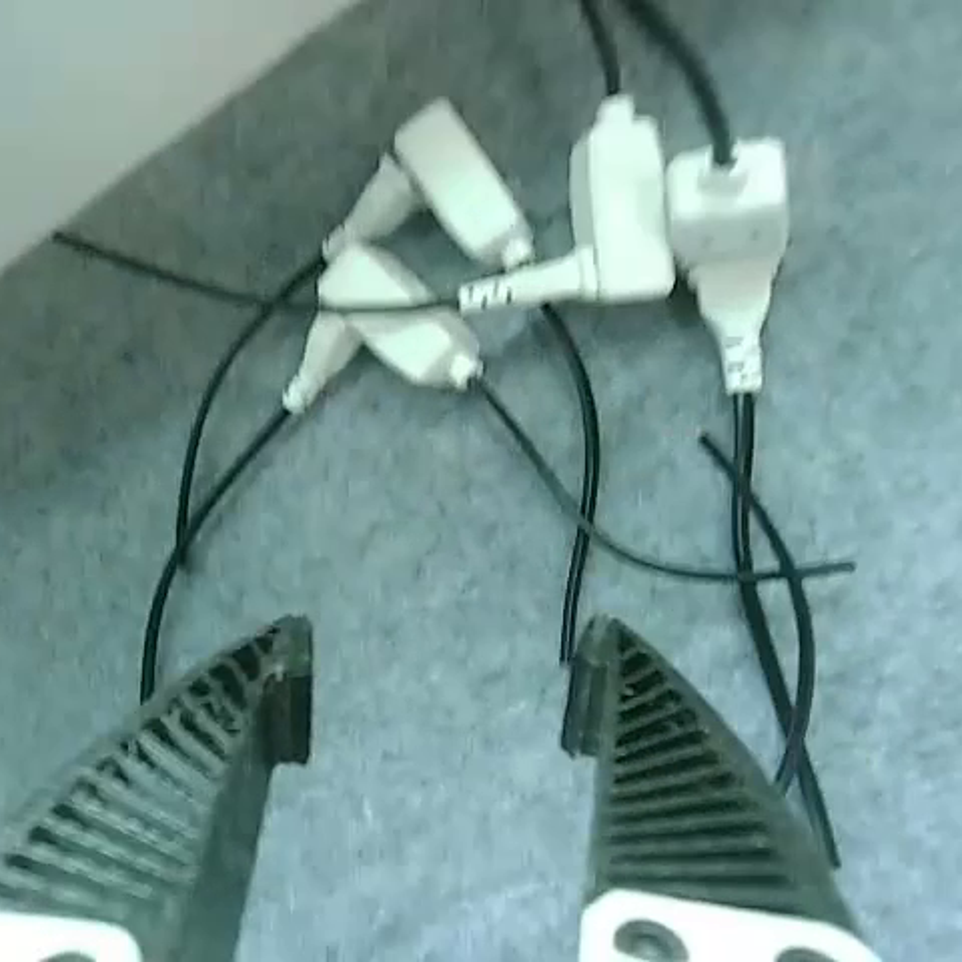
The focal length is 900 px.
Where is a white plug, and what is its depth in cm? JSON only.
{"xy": [728, 211], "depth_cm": 24.1}
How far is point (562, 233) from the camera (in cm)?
29.2
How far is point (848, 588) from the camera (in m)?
0.25
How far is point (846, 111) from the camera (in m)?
0.27
